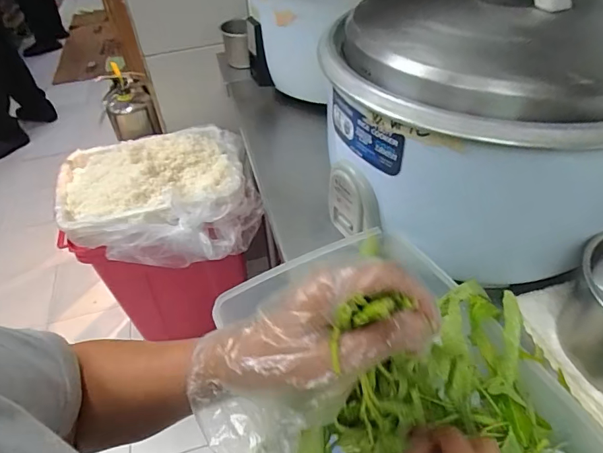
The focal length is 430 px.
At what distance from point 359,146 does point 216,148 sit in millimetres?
759

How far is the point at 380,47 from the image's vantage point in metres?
0.458

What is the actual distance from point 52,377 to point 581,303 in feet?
1.766

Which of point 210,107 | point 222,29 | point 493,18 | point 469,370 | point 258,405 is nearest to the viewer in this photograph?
point 258,405

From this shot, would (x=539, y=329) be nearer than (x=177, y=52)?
Yes

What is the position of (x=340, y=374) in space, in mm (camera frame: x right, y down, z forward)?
(21, 80, 233)

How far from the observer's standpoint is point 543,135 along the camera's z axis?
37.4 centimetres

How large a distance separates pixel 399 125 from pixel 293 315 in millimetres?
265

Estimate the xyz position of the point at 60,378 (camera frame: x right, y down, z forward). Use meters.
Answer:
(-0.164, 0.103, 0.291)

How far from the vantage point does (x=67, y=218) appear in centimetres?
103.5

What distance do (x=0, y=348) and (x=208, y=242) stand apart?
807mm

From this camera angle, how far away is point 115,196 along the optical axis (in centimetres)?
104.6

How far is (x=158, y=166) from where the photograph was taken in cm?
113.7

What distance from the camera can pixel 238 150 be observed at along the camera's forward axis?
1.191 metres

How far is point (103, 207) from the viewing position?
104.3 centimetres

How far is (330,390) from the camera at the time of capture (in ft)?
0.780

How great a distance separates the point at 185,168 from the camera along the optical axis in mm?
1156

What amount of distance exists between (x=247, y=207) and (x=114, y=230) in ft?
1.064

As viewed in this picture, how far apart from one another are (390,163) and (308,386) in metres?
0.302

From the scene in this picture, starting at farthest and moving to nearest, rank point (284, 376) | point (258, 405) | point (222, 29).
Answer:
1. point (222, 29)
2. point (258, 405)
3. point (284, 376)

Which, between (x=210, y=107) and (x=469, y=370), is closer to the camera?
(x=469, y=370)

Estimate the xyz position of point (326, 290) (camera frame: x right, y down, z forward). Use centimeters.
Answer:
(1.4, 3.6, 23.9)

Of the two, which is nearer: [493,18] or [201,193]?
[493,18]
